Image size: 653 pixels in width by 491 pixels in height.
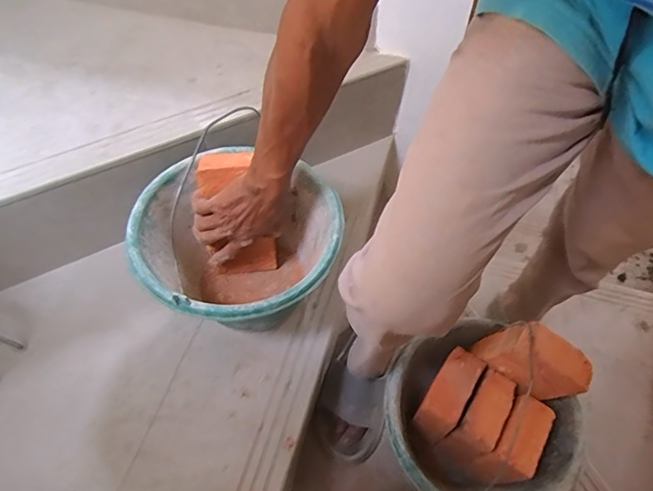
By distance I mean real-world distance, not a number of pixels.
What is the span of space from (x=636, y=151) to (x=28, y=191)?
2.337ft

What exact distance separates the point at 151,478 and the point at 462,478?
0.473 meters

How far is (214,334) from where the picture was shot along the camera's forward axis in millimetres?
672

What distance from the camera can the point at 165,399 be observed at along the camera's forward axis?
62.4 cm

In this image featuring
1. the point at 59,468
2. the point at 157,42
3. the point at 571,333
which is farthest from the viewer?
the point at 571,333

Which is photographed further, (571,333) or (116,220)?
(571,333)

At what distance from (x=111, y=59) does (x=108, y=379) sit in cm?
52.2

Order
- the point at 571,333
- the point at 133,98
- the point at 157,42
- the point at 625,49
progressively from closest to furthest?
the point at 625,49 → the point at 133,98 → the point at 157,42 → the point at 571,333

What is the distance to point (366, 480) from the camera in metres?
0.718

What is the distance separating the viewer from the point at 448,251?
361mm

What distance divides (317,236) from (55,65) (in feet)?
1.770

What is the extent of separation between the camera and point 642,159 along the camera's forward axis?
396 millimetres

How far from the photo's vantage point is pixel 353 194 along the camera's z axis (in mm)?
808

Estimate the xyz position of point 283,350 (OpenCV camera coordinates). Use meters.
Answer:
(-0.063, 0.158, 0.661)

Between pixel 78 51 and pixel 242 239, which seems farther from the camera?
pixel 78 51

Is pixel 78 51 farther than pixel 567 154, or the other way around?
pixel 78 51

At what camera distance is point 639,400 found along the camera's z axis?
37.28 inches

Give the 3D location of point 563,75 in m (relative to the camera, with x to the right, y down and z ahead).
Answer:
(0.187, -0.134, 0.345)

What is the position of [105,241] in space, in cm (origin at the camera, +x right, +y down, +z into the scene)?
(-36.4, -0.7, 73.7)

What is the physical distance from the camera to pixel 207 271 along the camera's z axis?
723 millimetres

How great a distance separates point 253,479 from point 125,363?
0.823 ft

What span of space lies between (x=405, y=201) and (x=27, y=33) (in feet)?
2.600

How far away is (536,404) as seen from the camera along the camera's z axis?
599mm
